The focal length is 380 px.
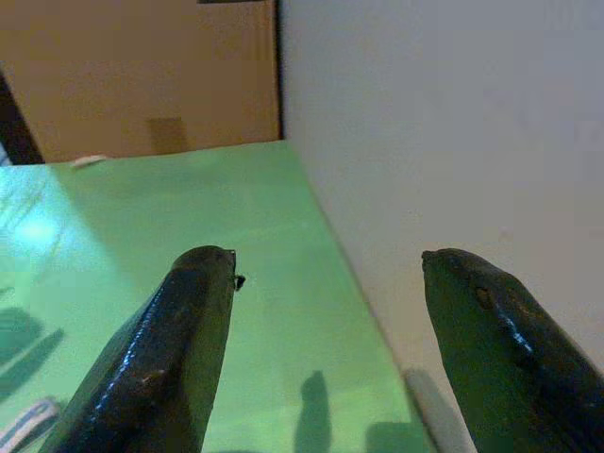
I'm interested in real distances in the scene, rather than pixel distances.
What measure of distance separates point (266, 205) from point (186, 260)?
0.313m

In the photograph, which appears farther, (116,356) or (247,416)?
(247,416)

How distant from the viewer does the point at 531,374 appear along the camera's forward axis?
0.061m

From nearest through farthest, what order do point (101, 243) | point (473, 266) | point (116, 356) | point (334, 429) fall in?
1. point (116, 356)
2. point (473, 266)
3. point (334, 429)
4. point (101, 243)

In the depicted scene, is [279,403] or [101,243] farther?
[101,243]

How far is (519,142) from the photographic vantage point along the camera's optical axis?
0.134 metres

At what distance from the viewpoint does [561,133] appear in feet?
0.382

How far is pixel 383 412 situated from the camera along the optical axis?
0.223 meters

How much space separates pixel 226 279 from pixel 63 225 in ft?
1.151

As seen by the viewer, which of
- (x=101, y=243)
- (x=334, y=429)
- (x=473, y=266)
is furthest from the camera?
(x=101, y=243)

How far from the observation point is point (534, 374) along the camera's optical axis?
61 millimetres

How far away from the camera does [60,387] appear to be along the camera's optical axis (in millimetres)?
228

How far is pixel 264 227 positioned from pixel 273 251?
35 millimetres

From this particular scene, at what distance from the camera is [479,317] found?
0.236 ft

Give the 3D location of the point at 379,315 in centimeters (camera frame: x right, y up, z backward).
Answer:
(5.7, -6.8, -27.6)

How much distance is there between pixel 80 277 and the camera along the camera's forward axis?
305 mm

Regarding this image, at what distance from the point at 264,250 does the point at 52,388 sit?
0.175 m

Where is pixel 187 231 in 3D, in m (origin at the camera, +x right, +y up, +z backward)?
(-0.106, -0.009, -0.356)

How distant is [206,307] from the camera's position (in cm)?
6.9

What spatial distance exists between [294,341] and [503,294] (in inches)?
8.07

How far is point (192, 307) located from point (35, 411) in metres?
0.218

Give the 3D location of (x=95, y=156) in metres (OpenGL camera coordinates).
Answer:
(-0.270, 0.087, -0.502)

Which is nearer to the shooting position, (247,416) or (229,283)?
(229,283)
